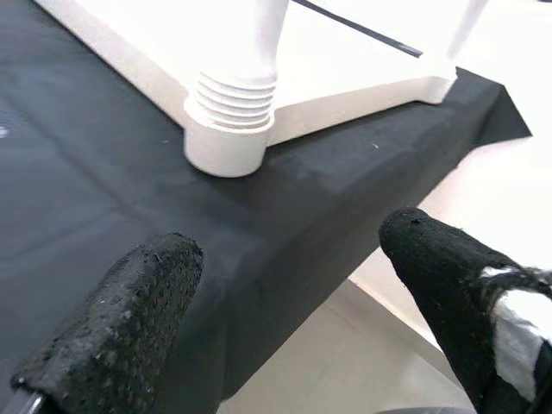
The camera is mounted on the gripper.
> How much farther from the camera is the spot at (216, 292) than the spot at (185, 272) (meters)? Roughly is fine. Just the number.
0.07
> At what distance from the camera does the spot at (463, 373) appear (meters)? Roughly is fine. Just the number.
0.07
> Estimate the real-world distance between the spot at (185, 272) and the spot at (134, 184). Give it in meters. Roughly is fine. Just the number.
0.12
> Please tell me the depth of the spot at (92, 151) as seen from the camera. Give it in meters. Roughly is fine. Just the number.
0.21
> i need the depth for the spot at (323, 235)
Give it in meters. Roughly is fine. Just the number.
0.24
> How far off is the spot at (323, 235) from the spot at (463, 373) (meters)? Roughly is fine. Just the number.
0.17
> Which one is less deep in the scene, the spot at (134, 184) or the spot at (471, 146)?
spot at (134, 184)
